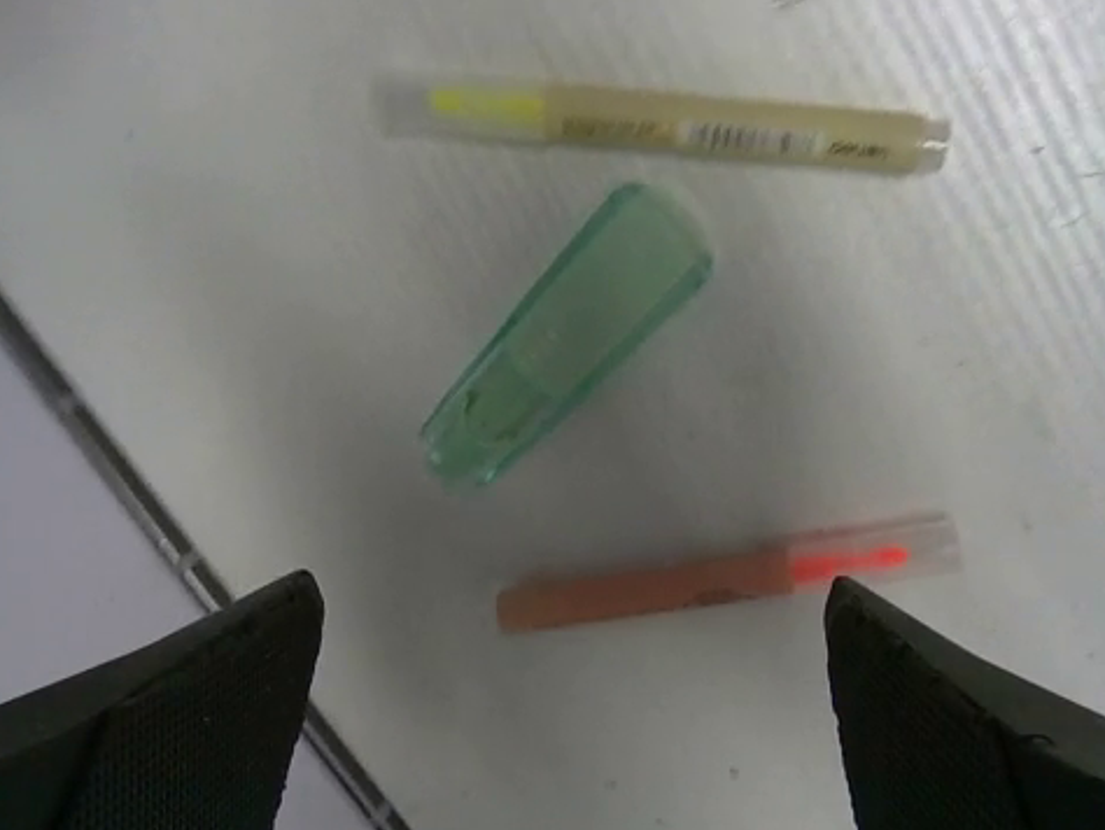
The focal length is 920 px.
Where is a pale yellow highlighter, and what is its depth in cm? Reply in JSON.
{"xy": [901, 143], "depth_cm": 17.7}
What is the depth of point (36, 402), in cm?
24.5
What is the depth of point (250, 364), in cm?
23.1
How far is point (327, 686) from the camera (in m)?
0.264
